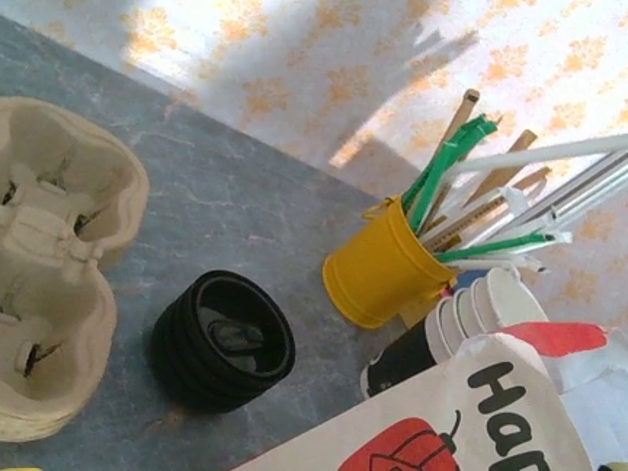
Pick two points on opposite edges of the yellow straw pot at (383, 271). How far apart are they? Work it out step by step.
True size ≈ 8.3 cm
Edge pixels: (355, 236), (405, 304)
Size in pixels = √((405 - 355)² + (304 - 236)²) = 84 px
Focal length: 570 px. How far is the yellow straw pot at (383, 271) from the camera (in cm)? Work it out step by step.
Depth = focal length × true size / size in pixels = 570 × 8.3 / 84 = 56.3 cm
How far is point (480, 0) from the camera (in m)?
0.59
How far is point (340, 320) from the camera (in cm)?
57.4
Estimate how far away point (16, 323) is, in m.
0.32
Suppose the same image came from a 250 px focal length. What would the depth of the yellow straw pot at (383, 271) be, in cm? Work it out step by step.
Depth = focal length × true size / size in pixels = 250 × 8.3 / 84 = 24.7 cm
